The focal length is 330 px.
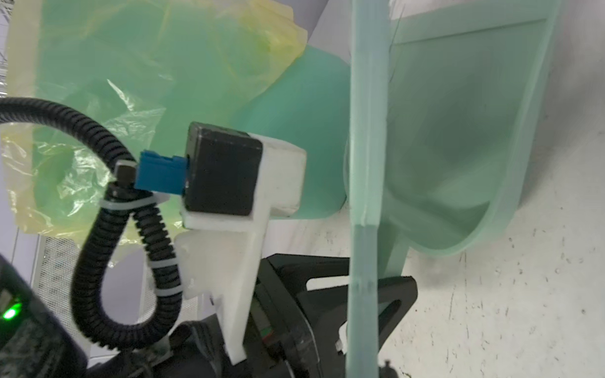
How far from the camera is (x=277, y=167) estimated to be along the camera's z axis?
5.64 inches

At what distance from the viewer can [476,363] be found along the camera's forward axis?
0.603ft

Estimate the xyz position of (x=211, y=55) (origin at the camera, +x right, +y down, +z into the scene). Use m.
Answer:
(-0.070, -0.101, 0.290)

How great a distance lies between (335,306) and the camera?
16.0 centimetres

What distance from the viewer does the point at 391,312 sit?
0.19m

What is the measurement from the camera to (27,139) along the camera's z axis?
10.35 inches

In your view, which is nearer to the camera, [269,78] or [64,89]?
[64,89]

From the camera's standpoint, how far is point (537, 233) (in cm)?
15.3

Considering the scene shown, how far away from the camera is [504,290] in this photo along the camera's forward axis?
169 mm

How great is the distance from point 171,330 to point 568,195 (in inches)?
7.80

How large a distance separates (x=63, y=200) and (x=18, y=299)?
0.620 feet

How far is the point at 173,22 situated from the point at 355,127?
248 millimetres

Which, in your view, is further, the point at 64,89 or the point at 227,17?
the point at 227,17

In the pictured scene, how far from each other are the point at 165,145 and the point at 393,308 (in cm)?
20.5

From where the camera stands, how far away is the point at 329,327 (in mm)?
156

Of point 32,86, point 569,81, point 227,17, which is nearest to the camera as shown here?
point 569,81

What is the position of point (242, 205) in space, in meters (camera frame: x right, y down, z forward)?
(-0.023, 0.006, 0.141)

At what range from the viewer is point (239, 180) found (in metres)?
0.14

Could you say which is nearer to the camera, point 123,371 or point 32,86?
point 123,371

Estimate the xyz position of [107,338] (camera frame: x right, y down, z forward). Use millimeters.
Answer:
(-78, 58, 152)

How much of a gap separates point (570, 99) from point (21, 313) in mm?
229

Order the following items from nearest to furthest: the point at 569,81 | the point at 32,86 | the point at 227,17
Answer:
1. the point at 569,81
2. the point at 32,86
3. the point at 227,17

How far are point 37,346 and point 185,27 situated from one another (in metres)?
0.23
